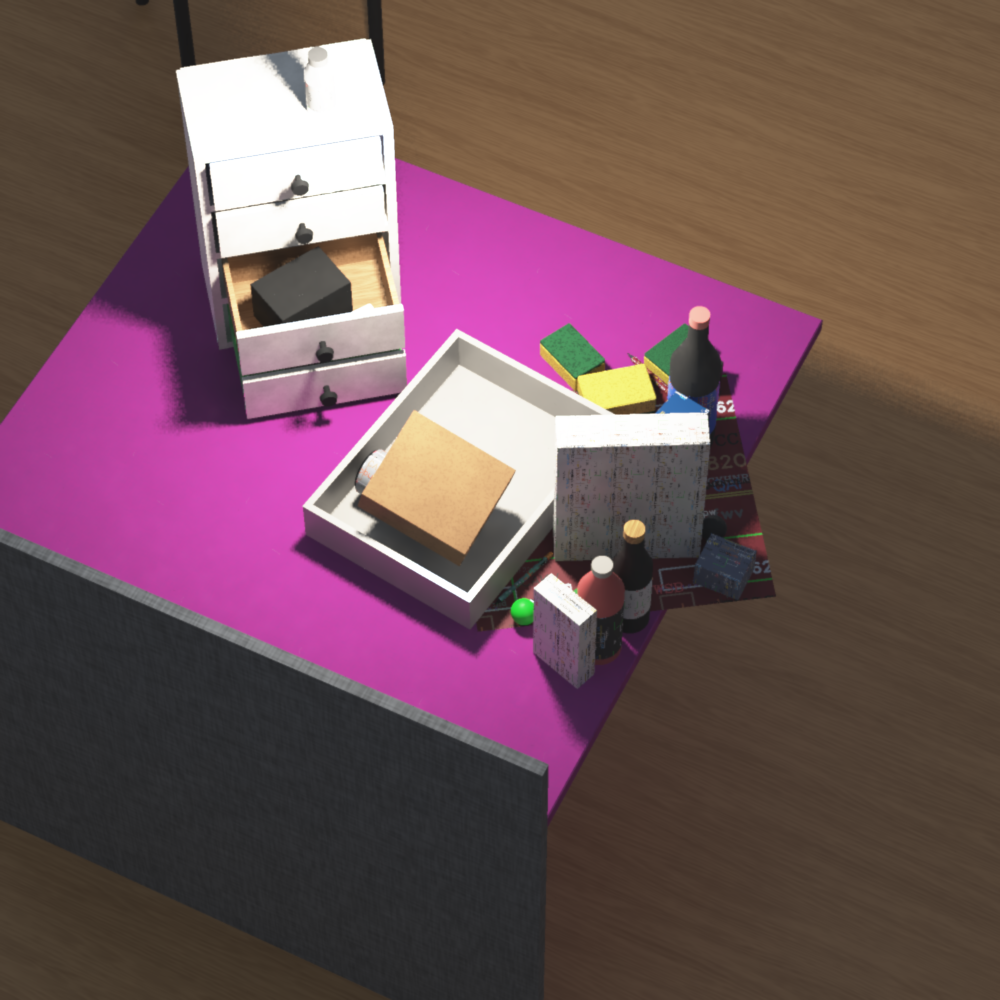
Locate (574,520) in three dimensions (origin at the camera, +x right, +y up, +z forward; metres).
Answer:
(0.109, -0.030, 4.421)

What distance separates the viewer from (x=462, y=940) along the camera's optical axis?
461.6 cm

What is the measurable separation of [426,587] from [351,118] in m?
0.693

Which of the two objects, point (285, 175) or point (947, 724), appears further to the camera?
point (947, 724)

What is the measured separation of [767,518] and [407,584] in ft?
3.891

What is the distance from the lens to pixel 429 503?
14.498 feet

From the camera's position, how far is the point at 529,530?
4.456 m

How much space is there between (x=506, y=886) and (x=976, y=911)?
1.004m

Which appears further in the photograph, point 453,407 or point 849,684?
point 849,684

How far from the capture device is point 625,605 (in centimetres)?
437.6

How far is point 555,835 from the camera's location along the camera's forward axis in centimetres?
509.9

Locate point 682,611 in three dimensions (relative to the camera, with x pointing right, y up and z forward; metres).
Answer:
(0.323, -0.197, 5.351)

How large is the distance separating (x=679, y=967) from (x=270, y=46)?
218.3 cm

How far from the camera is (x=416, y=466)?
4433mm

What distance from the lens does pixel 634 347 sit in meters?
4.736

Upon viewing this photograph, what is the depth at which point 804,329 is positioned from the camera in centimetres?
475.5

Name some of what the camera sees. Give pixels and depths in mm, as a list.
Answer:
- bottle (320, 84): 4341 mm

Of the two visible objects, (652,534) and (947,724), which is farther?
(947,724)
